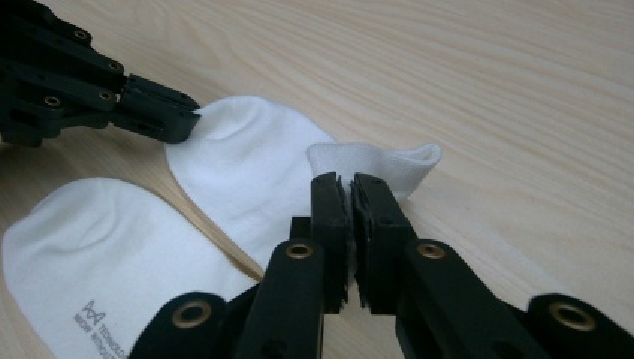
The photo places point 162,126 at a depth of 17.8cm.
In this image, the depth of the printed sock located at 97,253 is roughly 16.4cm.
Between point 326,228 and point 331,340, the nearer to the camera turns out to be point 326,228.
Of point 456,298 and point 266,38, the shallower in depth is point 456,298.
Comparing how far point 452,117 and point 603,259 are from the camera, the nearer is point 603,259.
Measured in 3D, the distance from point 603,259 to the printed sock located at 97,253 is 24.2cm.
The segment joining point 266,38 and point 331,340 has a length of 20.4cm.
Straight-line distance, point 452,117 to point 162,126: 16.5cm.
